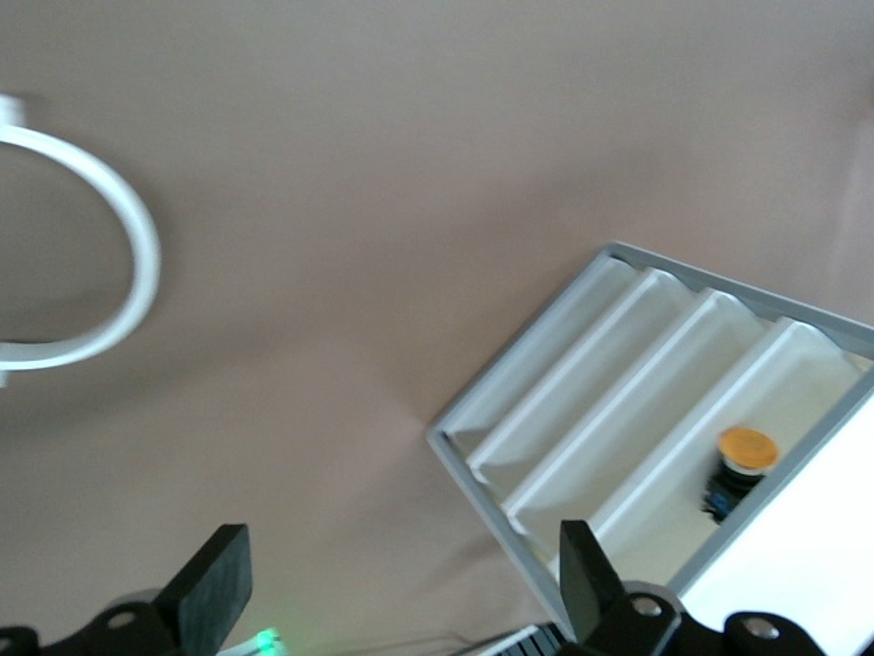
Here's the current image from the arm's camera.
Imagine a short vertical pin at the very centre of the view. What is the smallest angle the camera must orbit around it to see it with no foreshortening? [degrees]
57 degrees
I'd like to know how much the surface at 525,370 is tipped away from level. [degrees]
9 degrees
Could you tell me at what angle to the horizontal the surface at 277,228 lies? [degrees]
0 degrees
